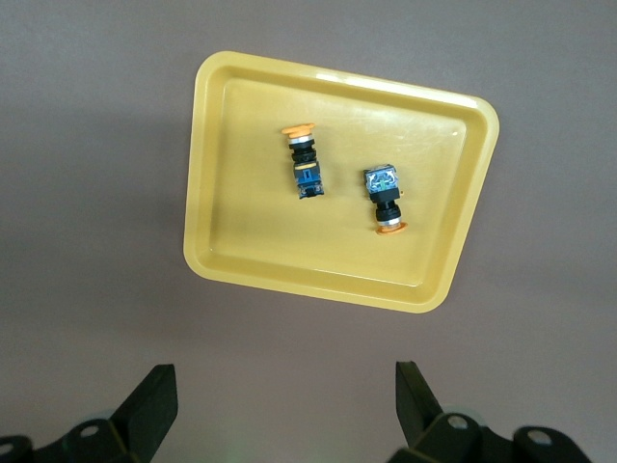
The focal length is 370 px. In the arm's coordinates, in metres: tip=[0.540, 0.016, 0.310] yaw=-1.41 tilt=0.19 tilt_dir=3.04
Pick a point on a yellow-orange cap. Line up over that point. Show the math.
Yellow-orange cap: pixel (299, 130)
Where the gripper would land: (312, 205)
Gap right in the picture ≈ -0.012 m
Gap up in the picture ≈ 0.091 m
Picture right, in the arm's axes = (cos(yaw), sin(yaw)) = (cos(-1.41), sin(-1.41)) = (0.160, -0.987)
Picture up, in the arm's axes = (-sin(yaw), cos(yaw)) = (0.987, 0.160)
Move = gap right × picture right + gap up × picture up = -0.012 × (0.160, -0.987) + 0.091 × (0.987, 0.160) = (0.088, 0.026) m
Goal = tip + move = (0.540, 0.016) + (0.088, 0.026) = (0.628, 0.042) m
Length of the move = √(0.088² + 0.026²) = 0.092 m
Already lined up (within 0.02 m)? 0.092 ≥ 0.02, so no
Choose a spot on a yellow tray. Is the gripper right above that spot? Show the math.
Yellow tray: pixel (252, 235)
Where the gripper would land: (312, 205)
Gap right in the picture ≈ -0.077 m
Gap up in the picture ≈ -0.040 m
Picture right, in the arm's axes = (cos(yaw), sin(yaw)) = (cos(-1.41), sin(-1.41)) = (0.160, -0.987)
Picture up, in the arm's axes = (-sin(yaw), cos(yaw)) = (0.987, 0.160)
Move = gap right × picture right + gap up × picture up = -0.077 × (0.160, -0.987) + (-0.040) × (0.987, 0.160) = (-0.052, 0.070) m
Goal = tip + move = (0.540, 0.016) + (-0.052, 0.070) = (0.488, 0.086) m
Length of the move = √((-0.052)² + 0.070²) = 0.087 m
Lined up (within 0.02 m)? 0.087 ≥ 0.02, so no
